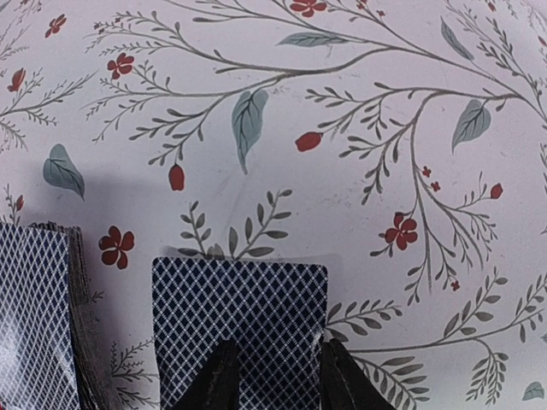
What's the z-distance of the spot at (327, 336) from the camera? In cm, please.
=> 9.5cm
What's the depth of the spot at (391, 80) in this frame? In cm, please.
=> 10.6cm
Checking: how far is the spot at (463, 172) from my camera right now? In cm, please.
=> 10.1cm
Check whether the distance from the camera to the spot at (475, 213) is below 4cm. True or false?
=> false
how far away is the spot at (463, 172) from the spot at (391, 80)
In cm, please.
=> 4.8cm
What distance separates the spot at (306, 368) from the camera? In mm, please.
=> 88mm
